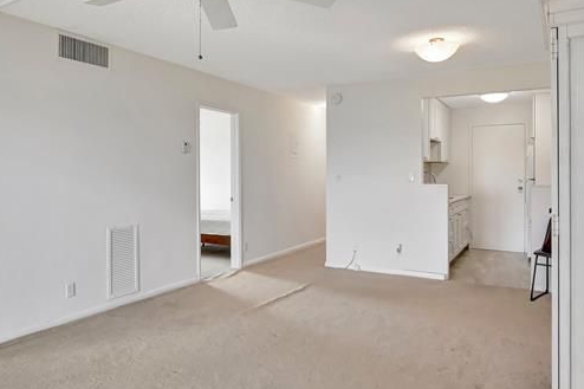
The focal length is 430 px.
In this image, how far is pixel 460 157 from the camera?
7.45 meters

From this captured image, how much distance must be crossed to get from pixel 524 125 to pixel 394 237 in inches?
122

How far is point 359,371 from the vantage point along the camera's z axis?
2.82m

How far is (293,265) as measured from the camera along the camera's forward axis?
5944 millimetres

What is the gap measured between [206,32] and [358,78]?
2.45m

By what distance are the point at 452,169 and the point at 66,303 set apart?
6175 mm

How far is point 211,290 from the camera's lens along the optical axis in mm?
4652

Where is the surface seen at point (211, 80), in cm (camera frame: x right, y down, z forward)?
(-99, -138, 512)

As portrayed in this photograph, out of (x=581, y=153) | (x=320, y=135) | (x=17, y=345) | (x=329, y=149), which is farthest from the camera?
(x=320, y=135)

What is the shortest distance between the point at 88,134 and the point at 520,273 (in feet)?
17.1

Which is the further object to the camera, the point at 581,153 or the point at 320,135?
the point at 320,135

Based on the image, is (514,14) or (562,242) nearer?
(562,242)

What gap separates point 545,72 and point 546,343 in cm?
293

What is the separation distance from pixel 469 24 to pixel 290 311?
2860 millimetres

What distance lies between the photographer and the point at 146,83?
4.24 m

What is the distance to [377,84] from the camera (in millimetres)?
5648

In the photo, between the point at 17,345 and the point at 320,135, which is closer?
the point at 17,345

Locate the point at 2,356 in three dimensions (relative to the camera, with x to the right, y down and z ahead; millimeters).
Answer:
(-2006, 1119, 2845)

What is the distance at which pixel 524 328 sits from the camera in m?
3.67

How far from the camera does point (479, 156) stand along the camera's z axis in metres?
7.31

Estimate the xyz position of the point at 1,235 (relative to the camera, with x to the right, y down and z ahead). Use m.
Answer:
(-2.17, 0.31, 3.06)

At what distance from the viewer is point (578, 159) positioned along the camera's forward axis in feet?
6.24

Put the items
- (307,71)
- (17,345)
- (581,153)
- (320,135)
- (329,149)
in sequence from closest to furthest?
(581,153) < (17,345) < (307,71) < (329,149) < (320,135)
